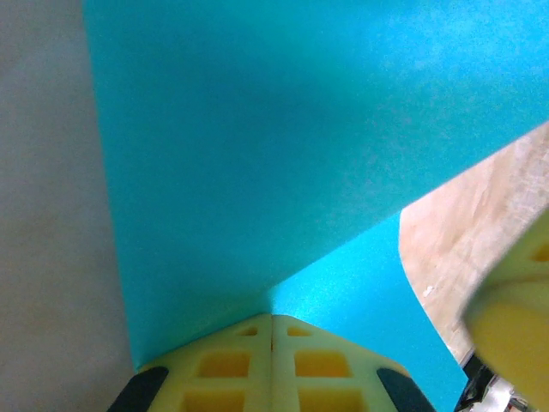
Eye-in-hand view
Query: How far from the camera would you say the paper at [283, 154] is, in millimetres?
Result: 77 millimetres, roughly.
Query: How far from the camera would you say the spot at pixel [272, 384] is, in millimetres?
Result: 59 millimetres, roughly.
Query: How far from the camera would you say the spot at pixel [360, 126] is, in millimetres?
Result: 92 millimetres, roughly.
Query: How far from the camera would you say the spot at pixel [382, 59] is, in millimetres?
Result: 89 millimetres, roughly.
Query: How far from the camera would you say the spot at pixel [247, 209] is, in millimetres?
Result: 75 millimetres, roughly.
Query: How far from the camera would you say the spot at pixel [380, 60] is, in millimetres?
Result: 89 millimetres, roughly.
